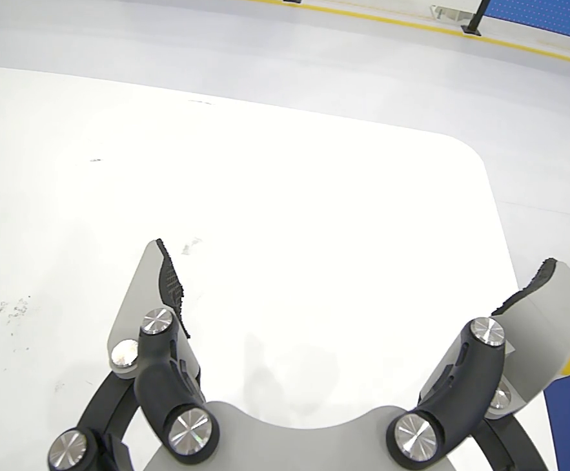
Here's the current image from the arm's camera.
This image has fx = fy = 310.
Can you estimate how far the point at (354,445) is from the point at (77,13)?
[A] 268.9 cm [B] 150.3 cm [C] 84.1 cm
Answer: [A]
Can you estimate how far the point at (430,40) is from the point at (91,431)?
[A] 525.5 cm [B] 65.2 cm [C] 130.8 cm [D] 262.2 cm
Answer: [D]
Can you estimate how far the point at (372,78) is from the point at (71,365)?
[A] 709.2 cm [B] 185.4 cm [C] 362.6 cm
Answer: [B]
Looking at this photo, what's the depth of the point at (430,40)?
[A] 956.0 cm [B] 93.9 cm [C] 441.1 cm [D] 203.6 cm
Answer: [D]
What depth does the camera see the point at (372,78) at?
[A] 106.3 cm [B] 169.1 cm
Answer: [B]
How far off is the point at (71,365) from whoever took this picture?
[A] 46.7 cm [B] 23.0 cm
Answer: [B]
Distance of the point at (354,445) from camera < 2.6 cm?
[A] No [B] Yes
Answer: [A]
